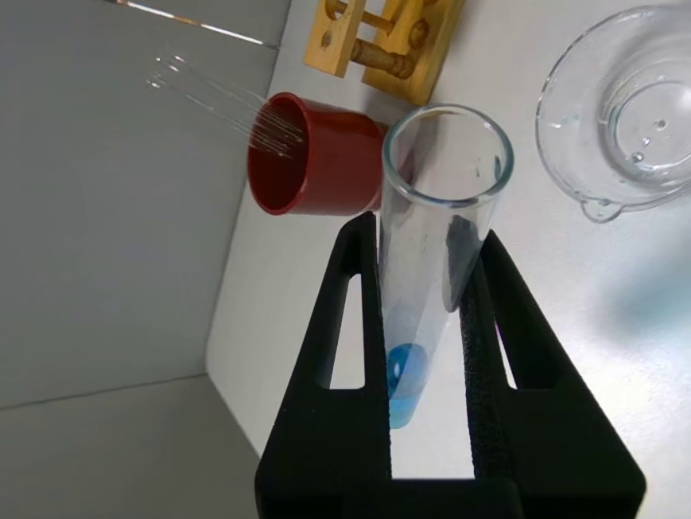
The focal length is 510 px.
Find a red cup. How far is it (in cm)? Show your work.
Pixel: (321, 180)
Endpoints: (309, 213), (321, 103)
Size in the image = √((321 − 309)² + (213 − 103)²) = 111 px
Physical size ≈ 7.3 cm
Depth = focal length × physical size / size in the image = 510 × 7.3 / 111 = 33.5 cm
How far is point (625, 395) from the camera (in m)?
0.26
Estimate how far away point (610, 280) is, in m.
0.27
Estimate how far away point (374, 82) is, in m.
0.39
